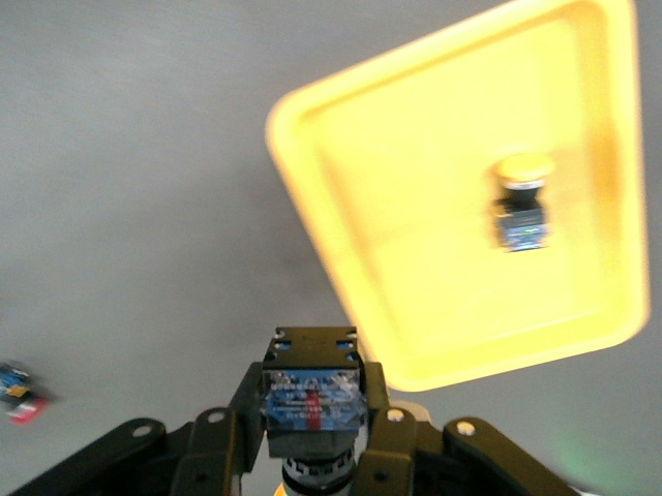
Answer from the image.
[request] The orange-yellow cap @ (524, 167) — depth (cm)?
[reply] 31.5 centimetres.
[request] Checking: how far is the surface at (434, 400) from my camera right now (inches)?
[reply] 19.0 inches.
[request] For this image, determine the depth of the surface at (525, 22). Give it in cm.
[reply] 28.3 centimetres.
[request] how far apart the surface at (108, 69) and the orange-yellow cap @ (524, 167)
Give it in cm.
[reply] 34.6 centimetres.
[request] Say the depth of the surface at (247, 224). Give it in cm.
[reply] 38.4 centimetres.
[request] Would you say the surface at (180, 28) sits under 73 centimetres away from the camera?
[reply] Yes.
